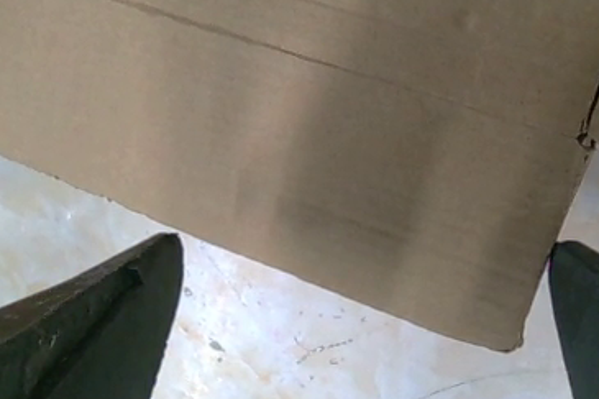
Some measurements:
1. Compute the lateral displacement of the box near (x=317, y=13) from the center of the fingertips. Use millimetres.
9 mm to the left
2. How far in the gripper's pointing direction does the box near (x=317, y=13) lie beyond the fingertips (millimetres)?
37 mm
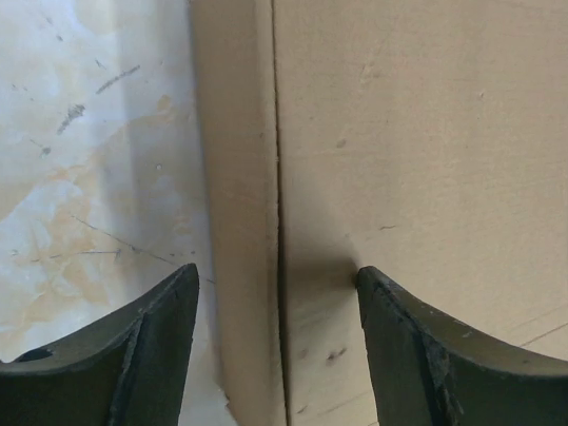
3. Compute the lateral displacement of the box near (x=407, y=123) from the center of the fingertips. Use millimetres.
46 mm to the right
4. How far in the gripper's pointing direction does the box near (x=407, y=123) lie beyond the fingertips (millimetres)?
46 mm
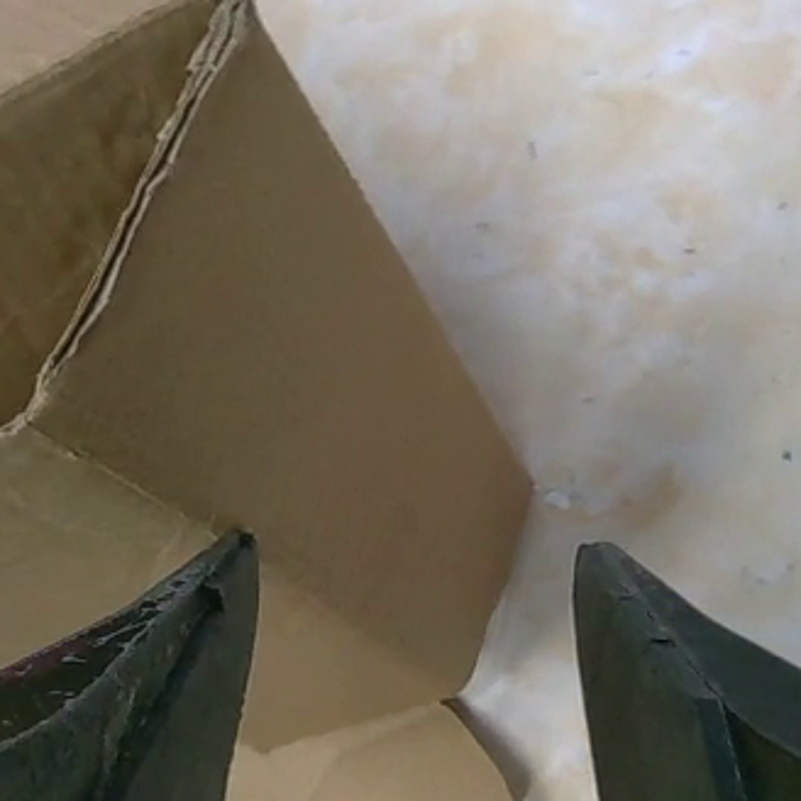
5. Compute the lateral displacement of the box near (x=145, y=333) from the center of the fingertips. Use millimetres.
35 mm to the left
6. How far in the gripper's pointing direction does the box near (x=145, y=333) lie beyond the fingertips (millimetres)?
14 mm
